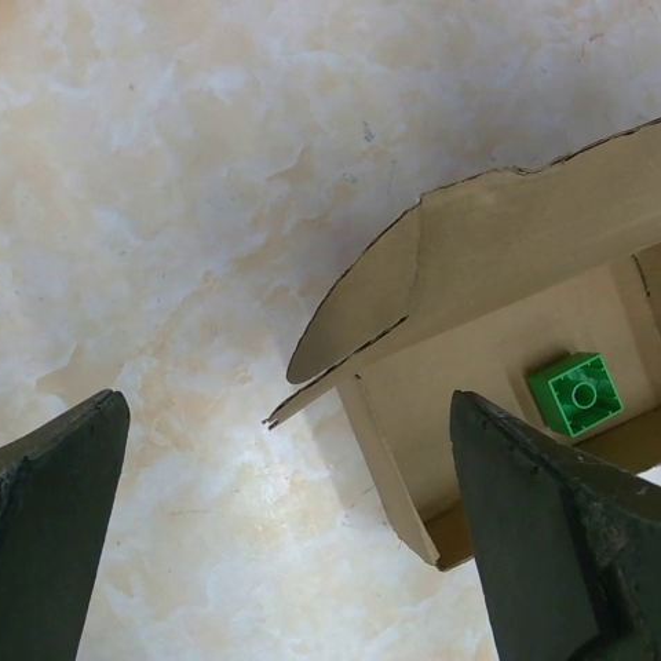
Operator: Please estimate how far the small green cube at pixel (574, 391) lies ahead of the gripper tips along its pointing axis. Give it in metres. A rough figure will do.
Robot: 0.09 metres
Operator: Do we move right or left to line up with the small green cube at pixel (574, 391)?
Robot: right
